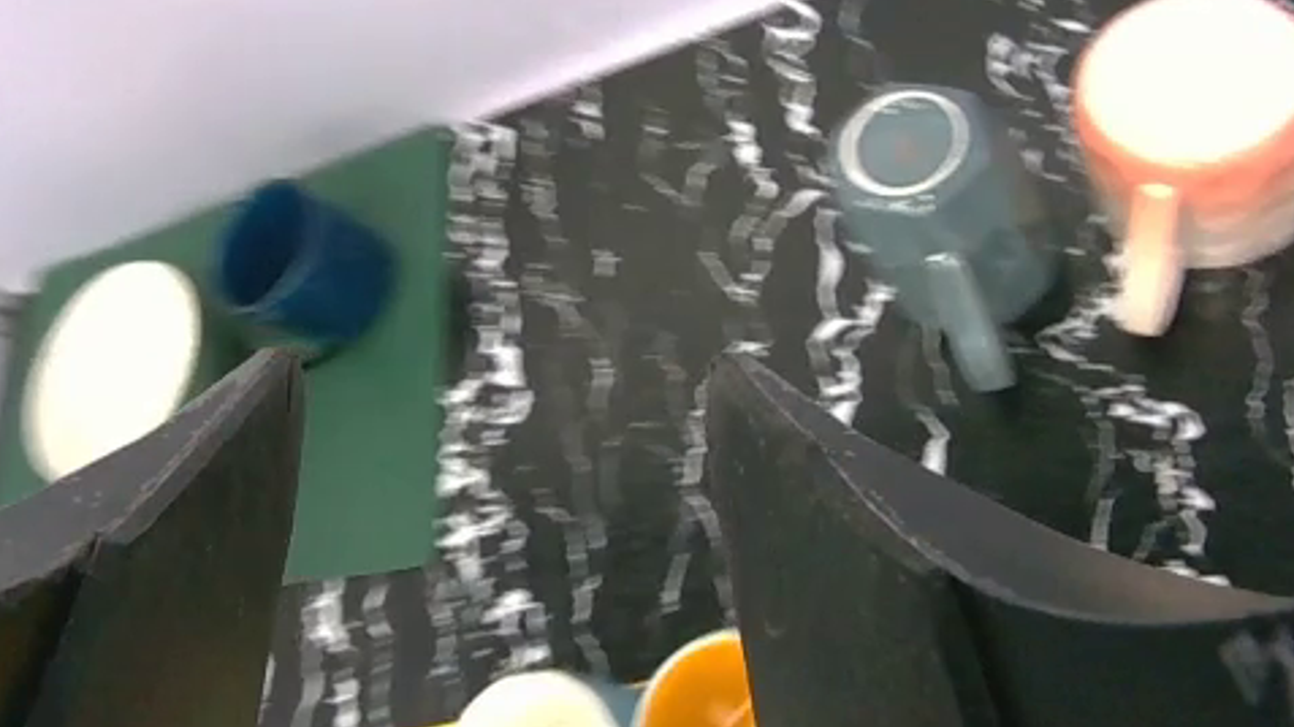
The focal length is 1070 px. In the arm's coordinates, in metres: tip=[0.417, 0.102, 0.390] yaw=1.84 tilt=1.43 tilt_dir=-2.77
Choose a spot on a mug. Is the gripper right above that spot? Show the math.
Mug: pixel (934, 188)
Spot straight below the gripper: (1039, 681)
Gap right in the image ≈ 0.022 m, after correcting for the viewing angle (in raw pixels, the point is left of the landing spot)
Gap up in the image ≈ 0.162 m
Image right, in the arm's axes = (cos(yaw), sin(yaw)) = (cos(1.84), sin(1.84)) = (-0.266, 0.964)
Image up, in the arm's axes = (-sin(yaw), cos(yaw)) = (-0.964, -0.266)
Move = gap right × image right + gap up × image up = 0.022 × (-0.266, 0.964) + 0.162 × (-0.964, -0.266) = (-0.162, -0.022) m
Target = tip + move = (0.417, 0.102) + (-0.162, -0.022) = (0.255, 0.080) m
Distance to move = √((-0.162)² + (-0.022)²) = 0.163 m
Lined up (within 0.02 m)? 0.163 ≥ 0.02, so no
